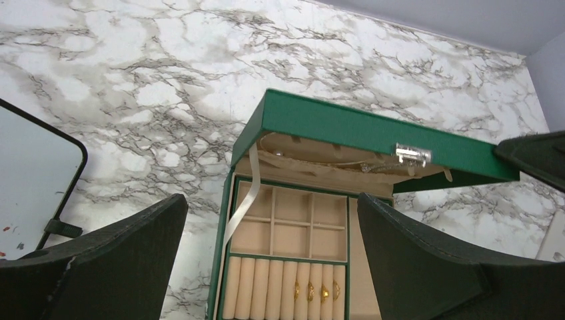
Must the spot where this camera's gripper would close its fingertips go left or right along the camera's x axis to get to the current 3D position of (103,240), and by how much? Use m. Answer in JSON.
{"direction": "left", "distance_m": 0.047}

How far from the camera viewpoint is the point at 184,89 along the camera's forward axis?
0.420 meters

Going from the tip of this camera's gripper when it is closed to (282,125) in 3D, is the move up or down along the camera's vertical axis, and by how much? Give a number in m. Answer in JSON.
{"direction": "up", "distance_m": 0.045}

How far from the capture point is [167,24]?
446 millimetres

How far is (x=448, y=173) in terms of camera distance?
0.269 m

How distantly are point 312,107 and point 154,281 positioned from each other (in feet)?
0.480

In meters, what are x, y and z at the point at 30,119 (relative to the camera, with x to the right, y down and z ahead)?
(-0.245, -0.043, 0.274)

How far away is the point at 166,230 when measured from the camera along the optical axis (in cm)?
12.2

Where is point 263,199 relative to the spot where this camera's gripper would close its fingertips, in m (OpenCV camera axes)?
(-0.020, 0.026, 0.208)

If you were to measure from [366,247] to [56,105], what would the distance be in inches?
16.27

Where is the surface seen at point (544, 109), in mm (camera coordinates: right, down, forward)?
(629, -131, 693)

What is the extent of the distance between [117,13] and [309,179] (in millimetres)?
377

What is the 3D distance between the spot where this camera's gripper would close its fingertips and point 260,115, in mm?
80

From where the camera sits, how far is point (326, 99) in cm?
49.4

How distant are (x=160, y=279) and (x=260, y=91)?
37.9 cm

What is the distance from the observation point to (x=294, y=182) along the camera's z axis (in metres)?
0.363

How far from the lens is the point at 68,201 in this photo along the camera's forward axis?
331 mm

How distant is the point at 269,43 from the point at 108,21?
24.5cm

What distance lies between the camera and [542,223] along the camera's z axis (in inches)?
22.09

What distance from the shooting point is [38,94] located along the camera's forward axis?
358mm

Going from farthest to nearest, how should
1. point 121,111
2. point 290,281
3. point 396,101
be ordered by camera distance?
1. point 396,101
2. point 121,111
3. point 290,281

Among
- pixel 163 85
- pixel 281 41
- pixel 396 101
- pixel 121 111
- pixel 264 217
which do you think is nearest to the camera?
pixel 264 217

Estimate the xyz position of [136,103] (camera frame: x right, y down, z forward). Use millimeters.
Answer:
(-203, -82, 392)

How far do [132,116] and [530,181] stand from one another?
74.9 cm

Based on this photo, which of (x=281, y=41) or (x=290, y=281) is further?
(x=281, y=41)

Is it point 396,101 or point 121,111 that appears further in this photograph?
point 396,101

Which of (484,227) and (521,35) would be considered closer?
(484,227)
